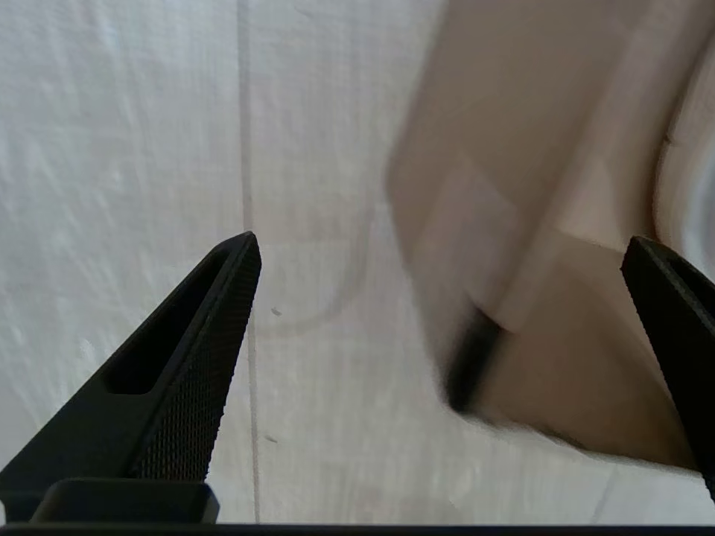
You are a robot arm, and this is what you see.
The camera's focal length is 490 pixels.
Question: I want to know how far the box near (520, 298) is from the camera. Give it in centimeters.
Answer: 20.0cm from the camera.

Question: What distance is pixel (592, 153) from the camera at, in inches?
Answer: Roughly 6.6in from the viewpoint.

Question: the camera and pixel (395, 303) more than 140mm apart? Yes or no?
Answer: Yes.

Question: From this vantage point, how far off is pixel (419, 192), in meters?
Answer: Approximately 0.175m.

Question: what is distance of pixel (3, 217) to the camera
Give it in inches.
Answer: It's 6.6in away.

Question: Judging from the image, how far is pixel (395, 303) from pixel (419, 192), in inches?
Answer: approx 1.9in

